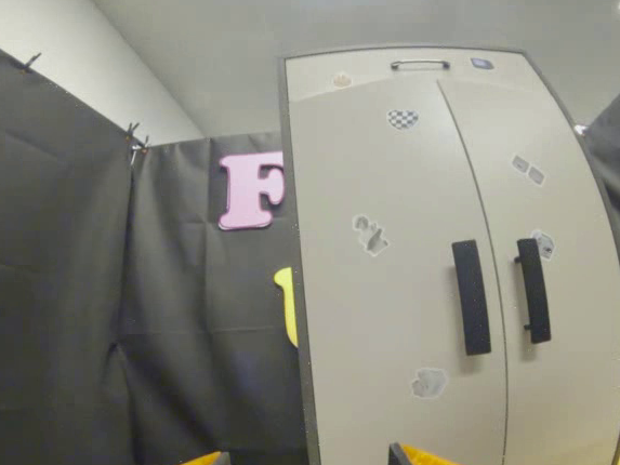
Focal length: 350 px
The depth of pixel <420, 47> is 63 cm.
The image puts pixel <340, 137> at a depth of 56 cm.
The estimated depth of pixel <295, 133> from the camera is 60 cm.
